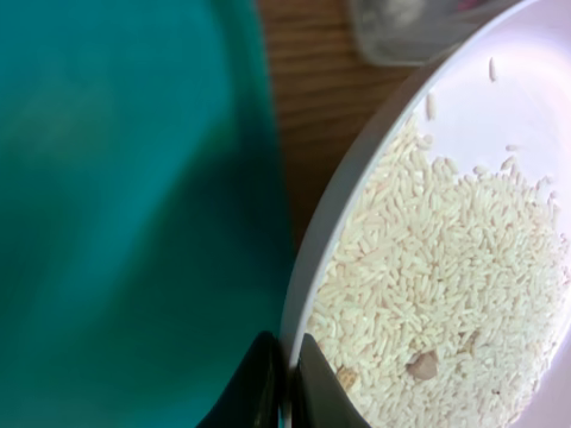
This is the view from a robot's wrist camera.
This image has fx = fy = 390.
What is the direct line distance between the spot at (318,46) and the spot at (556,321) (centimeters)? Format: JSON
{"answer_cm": 18.8}

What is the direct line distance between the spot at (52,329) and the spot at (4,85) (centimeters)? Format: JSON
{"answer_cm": 10.0}

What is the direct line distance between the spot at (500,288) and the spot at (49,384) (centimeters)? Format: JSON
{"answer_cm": 18.2}

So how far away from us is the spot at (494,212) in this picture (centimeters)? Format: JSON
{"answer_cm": 12.5}

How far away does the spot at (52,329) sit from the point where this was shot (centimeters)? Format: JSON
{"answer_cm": 16.0}

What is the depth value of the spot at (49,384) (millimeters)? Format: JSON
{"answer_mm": 161}

